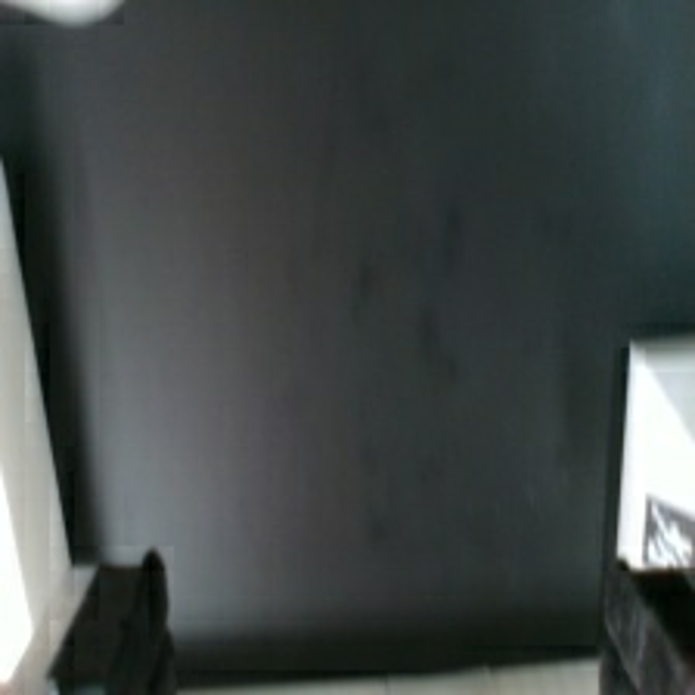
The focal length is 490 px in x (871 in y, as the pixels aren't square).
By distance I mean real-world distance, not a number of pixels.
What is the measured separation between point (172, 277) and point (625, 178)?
190 millimetres

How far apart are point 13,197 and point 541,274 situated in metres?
0.222

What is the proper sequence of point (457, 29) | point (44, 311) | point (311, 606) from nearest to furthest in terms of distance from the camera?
point (457, 29)
point (44, 311)
point (311, 606)

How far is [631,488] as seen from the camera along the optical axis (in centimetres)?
22.3

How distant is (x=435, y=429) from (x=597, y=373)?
72 millimetres

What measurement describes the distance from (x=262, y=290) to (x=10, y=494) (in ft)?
0.396

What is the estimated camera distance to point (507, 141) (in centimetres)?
19.9

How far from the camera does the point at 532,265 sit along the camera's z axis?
20.9 cm

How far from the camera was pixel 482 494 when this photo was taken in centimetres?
23.2

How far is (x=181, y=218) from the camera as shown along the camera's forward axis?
205 millimetres

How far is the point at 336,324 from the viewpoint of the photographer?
214mm

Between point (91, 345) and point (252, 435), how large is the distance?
2.88 inches

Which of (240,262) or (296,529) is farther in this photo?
(296,529)

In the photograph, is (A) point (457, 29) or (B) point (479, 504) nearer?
(A) point (457, 29)

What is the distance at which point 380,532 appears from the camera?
235 millimetres

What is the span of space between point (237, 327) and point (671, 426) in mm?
186

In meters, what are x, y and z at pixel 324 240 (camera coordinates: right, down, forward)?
(-0.012, -0.024, 0.207)

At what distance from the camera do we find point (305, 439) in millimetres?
225

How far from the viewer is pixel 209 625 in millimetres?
246

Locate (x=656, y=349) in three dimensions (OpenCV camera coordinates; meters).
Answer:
(0.131, 0.002, 0.212)

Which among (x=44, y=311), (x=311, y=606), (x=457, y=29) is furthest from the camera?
(x=311, y=606)

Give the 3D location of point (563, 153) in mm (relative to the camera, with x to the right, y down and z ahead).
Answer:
(86, -43, 200)

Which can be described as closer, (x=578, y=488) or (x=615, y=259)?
(x=615, y=259)
